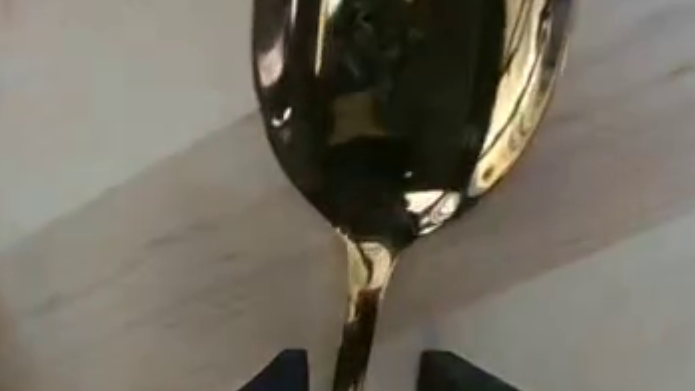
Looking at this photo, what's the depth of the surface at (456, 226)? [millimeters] Close to 109mm.
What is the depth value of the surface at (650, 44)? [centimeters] About 10.3cm from the camera.
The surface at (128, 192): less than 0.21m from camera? yes
